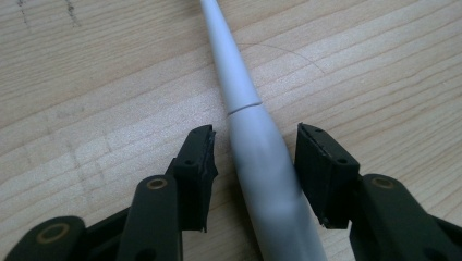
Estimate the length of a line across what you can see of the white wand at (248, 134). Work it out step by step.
Actual span ≈ 2.0 cm
Edges: (229, 141), (276, 126)
Span in pixels = √((276 − 229)² + (141 − 126)²) = 49 px
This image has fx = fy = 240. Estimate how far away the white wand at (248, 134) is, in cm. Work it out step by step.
Depth = focal length × actual span / span in pixels = 240 × 2.0 / 49 = 9.8 cm
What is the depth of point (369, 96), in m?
0.118
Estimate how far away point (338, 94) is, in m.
0.117
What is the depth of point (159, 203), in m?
0.061
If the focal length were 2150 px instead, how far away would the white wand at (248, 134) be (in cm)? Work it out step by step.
Depth = focal length × actual span / span in pixels = 2150 × 2.0 / 49 = 87.8 cm
